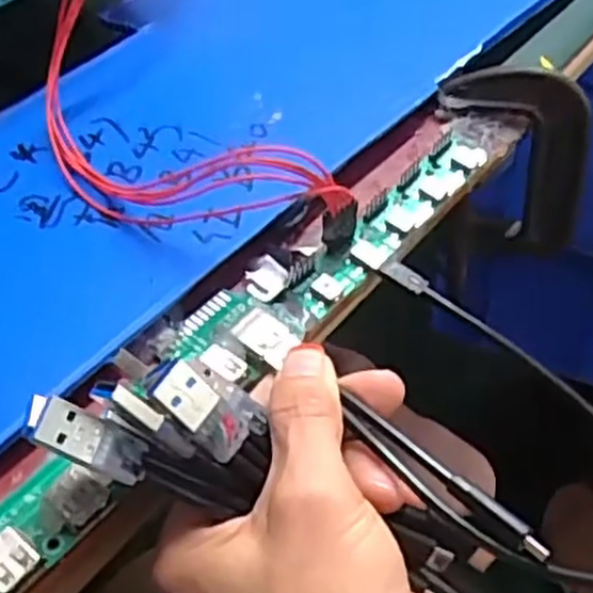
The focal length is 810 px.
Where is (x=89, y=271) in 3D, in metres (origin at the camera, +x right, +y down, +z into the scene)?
(-0.068, -0.008, 0.268)

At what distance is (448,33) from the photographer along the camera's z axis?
379mm

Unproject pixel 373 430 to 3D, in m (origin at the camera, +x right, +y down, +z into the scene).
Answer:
(0.022, 0.038, 0.231)

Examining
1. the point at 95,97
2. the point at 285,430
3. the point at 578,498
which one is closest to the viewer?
the point at 285,430

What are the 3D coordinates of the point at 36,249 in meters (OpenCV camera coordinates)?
(-0.088, -0.016, 0.275)

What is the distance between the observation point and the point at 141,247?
0.891 ft

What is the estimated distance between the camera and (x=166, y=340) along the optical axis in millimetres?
253

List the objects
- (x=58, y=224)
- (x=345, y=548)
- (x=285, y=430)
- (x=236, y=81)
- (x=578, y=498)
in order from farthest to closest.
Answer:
(x=578, y=498) > (x=236, y=81) > (x=58, y=224) > (x=285, y=430) > (x=345, y=548)

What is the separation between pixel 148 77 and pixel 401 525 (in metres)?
0.208

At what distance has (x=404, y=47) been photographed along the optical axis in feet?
1.263

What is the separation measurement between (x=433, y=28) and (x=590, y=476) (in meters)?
0.738

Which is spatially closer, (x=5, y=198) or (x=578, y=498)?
(x=5, y=198)

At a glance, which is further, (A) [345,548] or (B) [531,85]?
(B) [531,85]

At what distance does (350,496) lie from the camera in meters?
0.198

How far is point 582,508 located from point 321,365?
81.6 centimetres

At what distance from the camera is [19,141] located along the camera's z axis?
1.018 feet

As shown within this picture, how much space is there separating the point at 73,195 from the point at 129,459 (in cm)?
12.0

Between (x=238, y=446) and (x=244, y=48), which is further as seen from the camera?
(x=244, y=48)

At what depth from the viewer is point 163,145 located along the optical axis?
30.4cm

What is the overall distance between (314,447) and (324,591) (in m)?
0.037

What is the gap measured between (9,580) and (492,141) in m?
0.227

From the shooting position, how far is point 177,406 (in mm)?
200

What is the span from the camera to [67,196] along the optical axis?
0.288 metres
